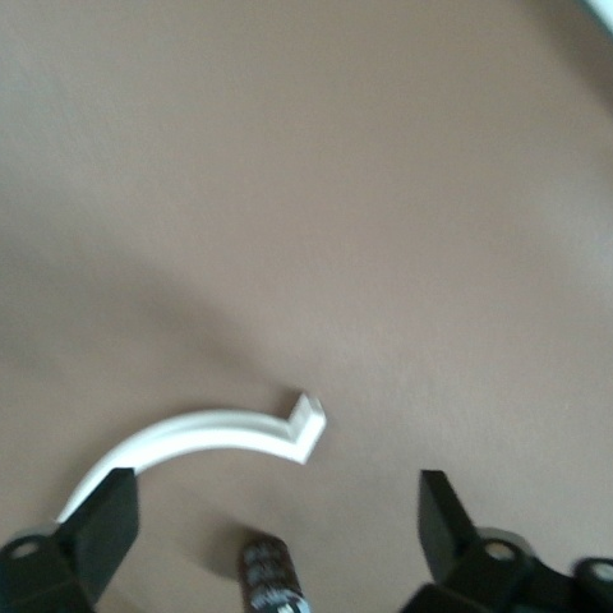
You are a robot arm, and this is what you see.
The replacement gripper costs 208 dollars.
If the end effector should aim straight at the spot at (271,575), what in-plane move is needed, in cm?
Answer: Needs 0.7 cm left and 6.6 cm down to point at the spot at (271,575).
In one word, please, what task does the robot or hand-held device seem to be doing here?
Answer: Grasping
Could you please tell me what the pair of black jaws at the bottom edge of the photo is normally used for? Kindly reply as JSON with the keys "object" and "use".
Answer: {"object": "gripper jaws", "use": "grasping and holding objects"}
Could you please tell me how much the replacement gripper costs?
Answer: The replacement gripper costs 208 dollars.
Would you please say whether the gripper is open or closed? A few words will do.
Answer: It is open.
